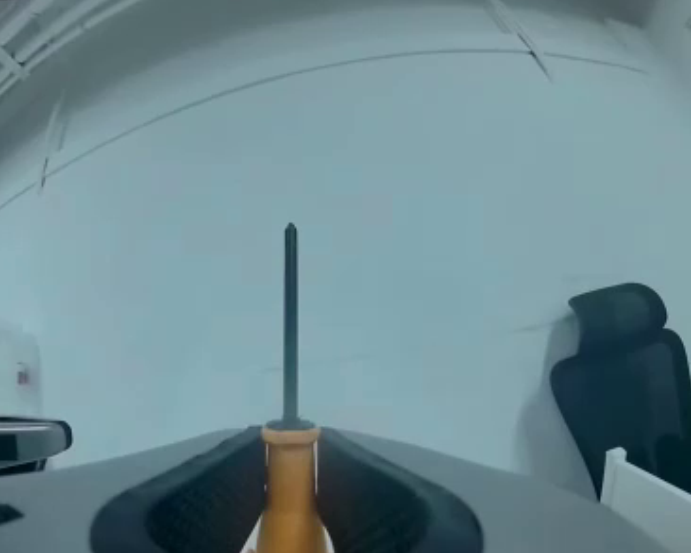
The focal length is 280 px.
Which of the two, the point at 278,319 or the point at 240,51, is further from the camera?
the point at 240,51

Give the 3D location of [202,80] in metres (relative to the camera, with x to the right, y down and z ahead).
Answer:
(-0.611, -0.903, 1.040)

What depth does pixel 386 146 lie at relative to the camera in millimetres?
907

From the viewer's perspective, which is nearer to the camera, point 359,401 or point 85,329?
point 359,401

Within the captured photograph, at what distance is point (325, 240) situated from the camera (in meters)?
0.849

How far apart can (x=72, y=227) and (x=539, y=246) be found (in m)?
1.805

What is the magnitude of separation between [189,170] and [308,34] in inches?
32.63

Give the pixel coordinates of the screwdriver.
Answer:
(289, 529)

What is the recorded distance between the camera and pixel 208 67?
1.058 m

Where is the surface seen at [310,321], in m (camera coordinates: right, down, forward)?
(-0.098, 0.130, 0.800)

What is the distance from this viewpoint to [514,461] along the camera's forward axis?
68.1 centimetres

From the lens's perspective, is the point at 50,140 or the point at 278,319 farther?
the point at 50,140

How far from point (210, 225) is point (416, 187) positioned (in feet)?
2.227

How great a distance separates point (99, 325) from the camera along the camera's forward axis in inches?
32.43

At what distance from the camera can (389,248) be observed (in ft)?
2.737

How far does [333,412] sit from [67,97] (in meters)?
2.340

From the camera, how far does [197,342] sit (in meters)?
0.799

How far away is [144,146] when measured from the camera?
972 millimetres
